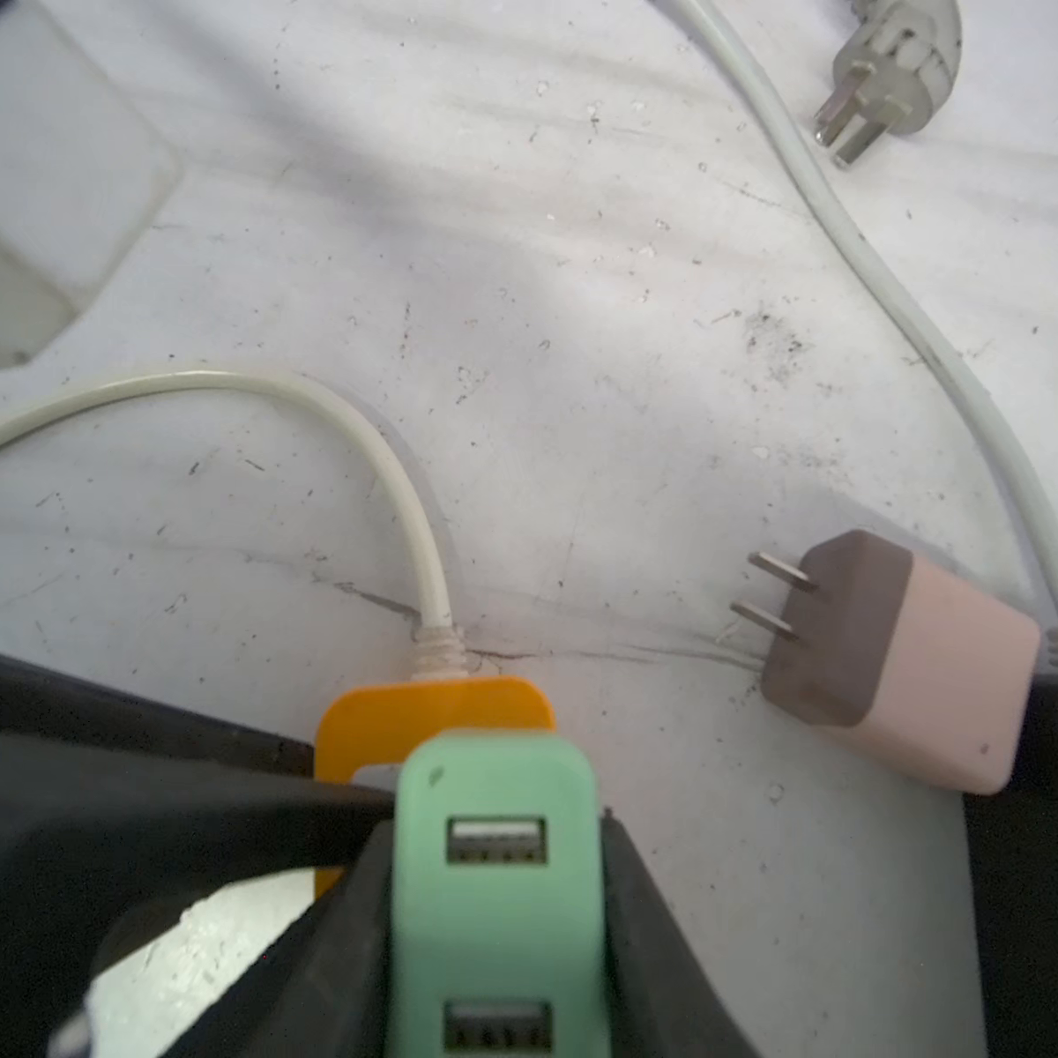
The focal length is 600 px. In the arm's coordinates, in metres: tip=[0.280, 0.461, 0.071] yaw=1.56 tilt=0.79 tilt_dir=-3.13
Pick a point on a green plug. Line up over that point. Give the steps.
Green plug: at (495, 804)
Spot straight below the gripper: (485, 850)
Error right in the picture ≈ 0.002 m
Error up in the picture ≈ 0.009 m
Picture right, in the arm's axes = (cos(yaw), sin(yaw)) = (cos(1.56), sin(1.56)) = (0.011, 1.000)
Picture up, in the arm's axes = (-sin(yaw), cos(yaw)) = (-1.000, 0.011)
Move = error right · picture right + error up · picture up = 0.002 · (0.011, 1.000) + 0.009 · (-1.000, 0.011) = (-0.009, 0.002) m
Goal = tip + move = (0.280, 0.461) + (-0.009, 0.002) = (0.271, 0.463) m
Distance to move = √((-0.009)² + 0.002²) = 0.009 m
Lined up before the move (within 0.02 m)? 0.009 < 0.02, so yes
